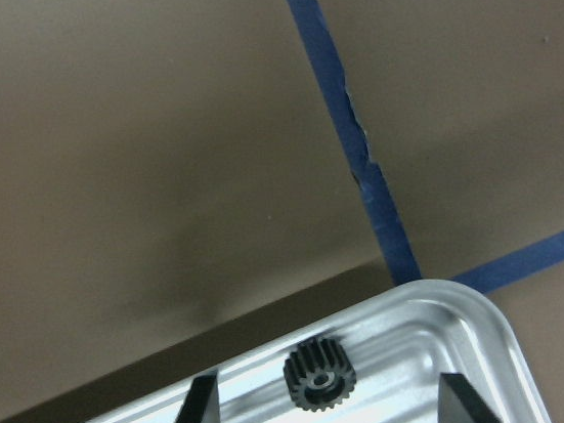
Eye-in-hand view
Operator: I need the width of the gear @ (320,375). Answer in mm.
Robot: 20 mm.
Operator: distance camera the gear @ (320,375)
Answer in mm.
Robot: 152 mm.
